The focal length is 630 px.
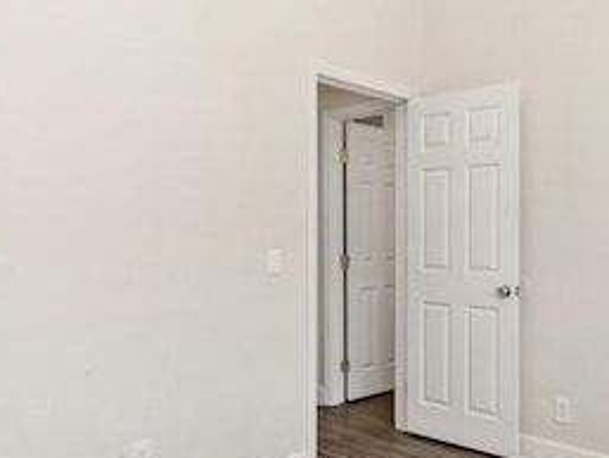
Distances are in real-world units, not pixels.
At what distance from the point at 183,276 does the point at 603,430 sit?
2.06 meters

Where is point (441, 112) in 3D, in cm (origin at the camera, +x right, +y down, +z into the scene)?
(79, -65, 346)

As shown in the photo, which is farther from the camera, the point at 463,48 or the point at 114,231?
the point at 463,48

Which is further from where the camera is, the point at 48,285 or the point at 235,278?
the point at 235,278

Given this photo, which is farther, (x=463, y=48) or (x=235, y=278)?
(x=463, y=48)

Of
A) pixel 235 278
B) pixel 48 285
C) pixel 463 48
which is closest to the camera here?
pixel 48 285

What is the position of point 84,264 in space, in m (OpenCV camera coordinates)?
(-0.77, 0.13, 2.49)

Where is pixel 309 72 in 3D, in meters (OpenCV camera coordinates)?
(0.05, -0.76, 3.14)

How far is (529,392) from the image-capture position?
3131 mm

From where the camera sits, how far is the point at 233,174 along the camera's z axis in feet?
9.42

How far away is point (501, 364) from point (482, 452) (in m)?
0.51

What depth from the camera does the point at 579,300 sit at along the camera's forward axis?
115 inches

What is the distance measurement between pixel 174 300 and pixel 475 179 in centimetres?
164

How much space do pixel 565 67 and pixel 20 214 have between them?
2450 millimetres

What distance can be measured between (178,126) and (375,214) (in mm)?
2208

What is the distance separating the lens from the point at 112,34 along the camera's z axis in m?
2.56

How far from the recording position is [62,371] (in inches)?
96.7

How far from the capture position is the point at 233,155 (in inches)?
113

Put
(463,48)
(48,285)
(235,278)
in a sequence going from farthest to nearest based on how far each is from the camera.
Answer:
(463,48) → (235,278) → (48,285)

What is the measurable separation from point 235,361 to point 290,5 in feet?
5.49

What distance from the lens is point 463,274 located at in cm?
334

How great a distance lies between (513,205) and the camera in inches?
122

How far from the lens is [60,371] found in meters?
2.45
